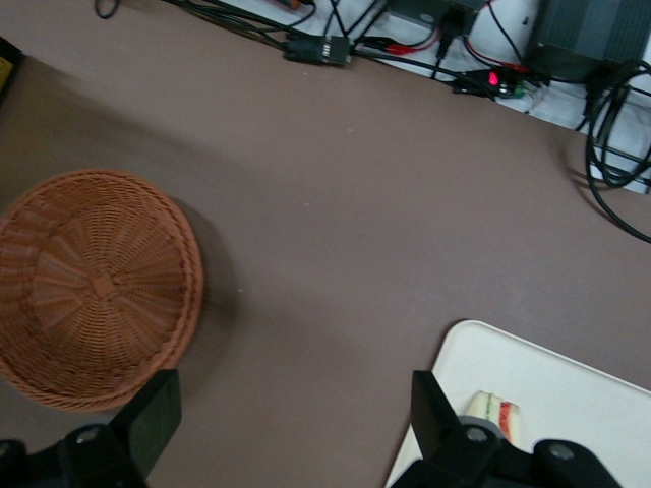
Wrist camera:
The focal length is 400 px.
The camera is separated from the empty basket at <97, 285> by 51.0 centimeters.
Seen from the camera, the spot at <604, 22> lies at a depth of 44.3 centimeters.
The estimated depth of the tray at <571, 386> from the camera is 46.7 centimeters.
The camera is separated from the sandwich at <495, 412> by 46.0 centimeters.
